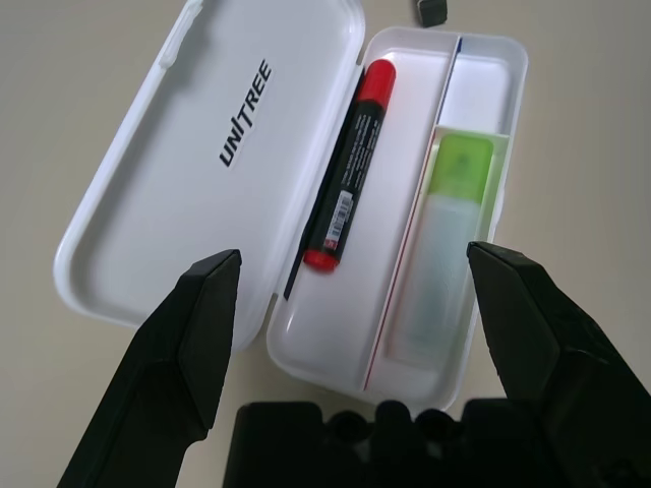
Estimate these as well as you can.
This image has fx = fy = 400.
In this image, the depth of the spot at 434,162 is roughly 8 inches.
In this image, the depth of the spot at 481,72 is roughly 9 inches.
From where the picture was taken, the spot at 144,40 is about 11 inches away.
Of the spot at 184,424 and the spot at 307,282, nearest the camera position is the spot at 184,424.
